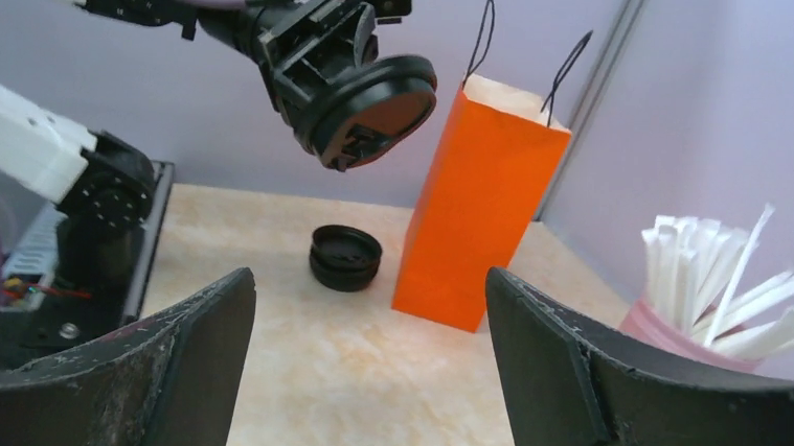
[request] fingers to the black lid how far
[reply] 440 mm
